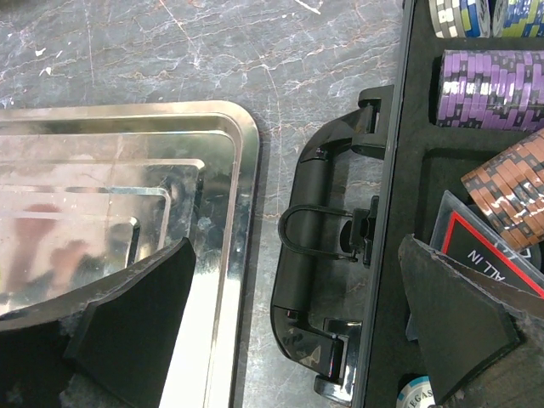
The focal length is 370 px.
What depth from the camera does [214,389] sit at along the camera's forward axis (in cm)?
22.1

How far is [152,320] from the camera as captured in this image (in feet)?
0.36

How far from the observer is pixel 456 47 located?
182 millimetres

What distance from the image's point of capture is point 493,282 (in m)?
0.09

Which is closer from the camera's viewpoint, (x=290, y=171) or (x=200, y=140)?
(x=290, y=171)

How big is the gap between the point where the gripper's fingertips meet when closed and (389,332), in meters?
0.06

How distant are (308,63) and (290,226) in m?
0.13

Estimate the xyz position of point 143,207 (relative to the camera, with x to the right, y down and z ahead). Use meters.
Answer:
(-0.092, 0.003, 0.271)

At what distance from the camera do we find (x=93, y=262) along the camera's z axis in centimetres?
27.1

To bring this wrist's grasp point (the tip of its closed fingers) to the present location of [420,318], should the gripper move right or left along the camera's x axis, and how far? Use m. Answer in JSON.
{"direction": "right", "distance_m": 0.041}

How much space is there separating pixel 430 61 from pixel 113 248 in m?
0.24

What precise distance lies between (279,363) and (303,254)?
68 millimetres

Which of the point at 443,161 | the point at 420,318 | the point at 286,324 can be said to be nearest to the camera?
the point at 420,318

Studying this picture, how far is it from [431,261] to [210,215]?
0.556 feet

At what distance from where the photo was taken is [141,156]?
0.930 feet

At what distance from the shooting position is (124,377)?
93 mm

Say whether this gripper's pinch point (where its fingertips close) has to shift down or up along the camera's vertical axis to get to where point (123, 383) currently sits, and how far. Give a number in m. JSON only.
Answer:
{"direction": "down", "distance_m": 0.027}

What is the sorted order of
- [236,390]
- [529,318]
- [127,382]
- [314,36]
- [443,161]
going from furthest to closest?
[314,36] → [236,390] → [443,161] → [127,382] → [529,318]

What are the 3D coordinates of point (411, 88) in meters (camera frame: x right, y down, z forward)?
(0.072, -0.059, 0.183)

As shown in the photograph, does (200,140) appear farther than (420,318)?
Yes

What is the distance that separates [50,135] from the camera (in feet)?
1.03

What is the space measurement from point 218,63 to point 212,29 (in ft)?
0.11

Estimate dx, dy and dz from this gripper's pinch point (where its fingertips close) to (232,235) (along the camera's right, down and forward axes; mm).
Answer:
(-35, 3, 89)

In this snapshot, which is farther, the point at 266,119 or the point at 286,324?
the point at 266,119

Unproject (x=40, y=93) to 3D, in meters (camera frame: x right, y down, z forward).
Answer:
(-0.200, -0.096, 0.332)

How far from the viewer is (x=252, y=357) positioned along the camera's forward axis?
0.727ft
